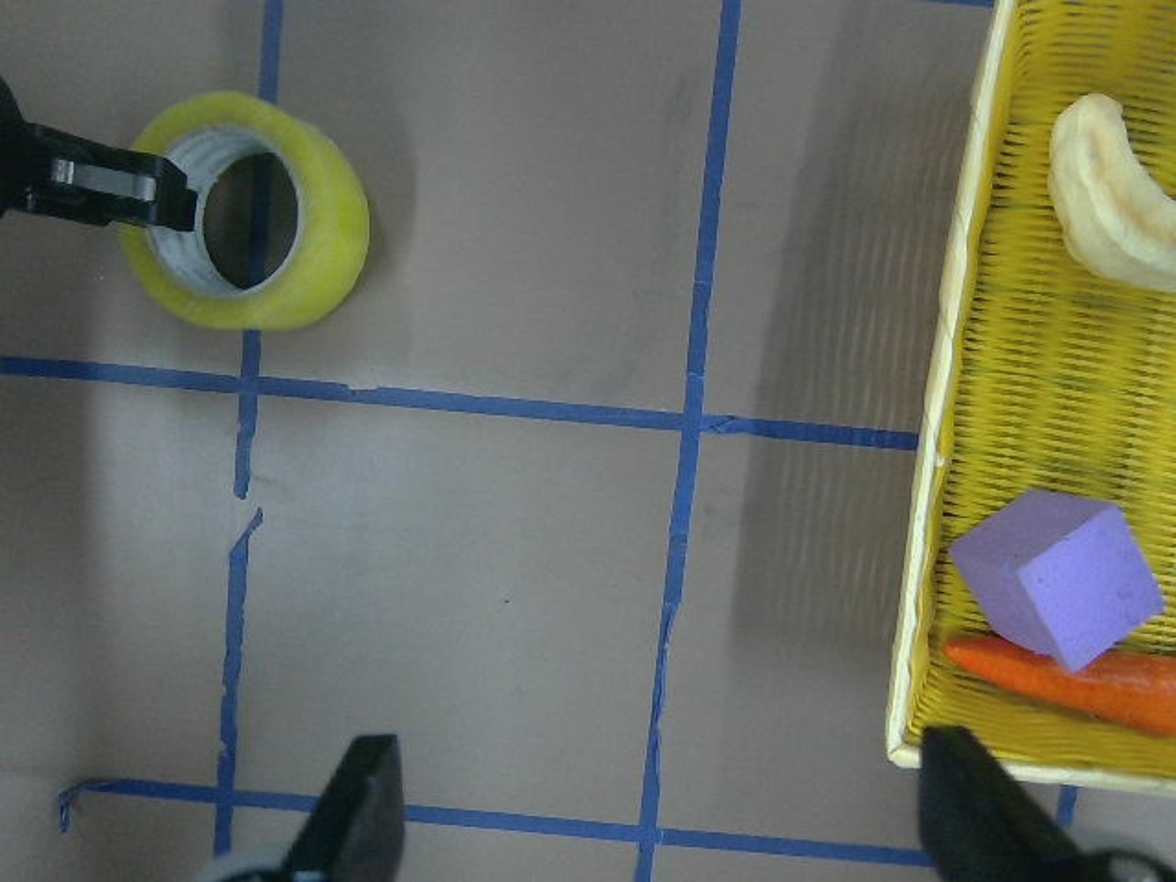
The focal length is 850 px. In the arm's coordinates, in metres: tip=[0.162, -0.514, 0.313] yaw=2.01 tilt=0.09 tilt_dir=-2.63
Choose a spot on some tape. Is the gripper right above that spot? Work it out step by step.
Tape: pixel (214, 129)
Where the gripper would land: (619, 533)
Offset right in the picture ≈ -0.194 m
Offset up in the picture ≈ 0.208 m
Picture right, in the arm's axes = (cos(yaw), sin(yaw)) = (cos(2.01), sin(2.01)) = (-0.425, 0.905)
Picture up, in the arm's axes = (-sin(yaw), cos(yaw)) = (-0.905, -0.425)
Move = offset right * picture right + offset up * picture up = -0.194 * (-0.425, 0.905) + 0.208 * (-0.905, -0.425) = (-0.106, -0.264) m
Goal = tip + move = (0.162, -0.514) + (-0.106, -0.264) = (0.056, -0.778) m
Distance to move = sqrt((-0.106)^2 + (-0.264)^2) = 0.284 m
Lined up (within 0.02 m)? 0.284 >= 0.02, so no
